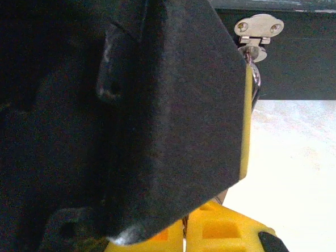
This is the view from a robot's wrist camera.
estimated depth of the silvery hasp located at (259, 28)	10 centimetres.
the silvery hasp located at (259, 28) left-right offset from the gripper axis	Right: 4 centimetres.
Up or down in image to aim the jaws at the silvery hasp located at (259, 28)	Up.
